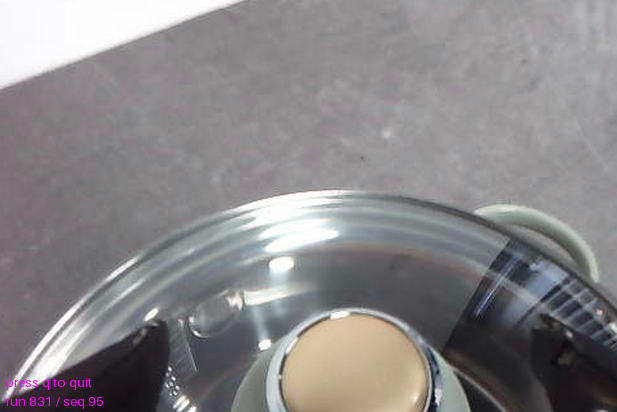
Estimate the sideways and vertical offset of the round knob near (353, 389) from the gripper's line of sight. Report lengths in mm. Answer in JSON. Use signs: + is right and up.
{"right_mm": 0, "up_mm": -25}

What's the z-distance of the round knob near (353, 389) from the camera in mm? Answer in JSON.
{"result_mm": 154}

